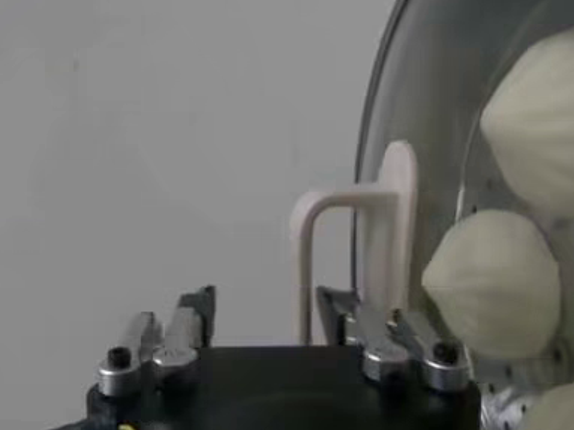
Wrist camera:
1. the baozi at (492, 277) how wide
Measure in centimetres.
roughly 6.2 cm
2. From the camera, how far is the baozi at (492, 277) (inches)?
Looks like 9.4 in.
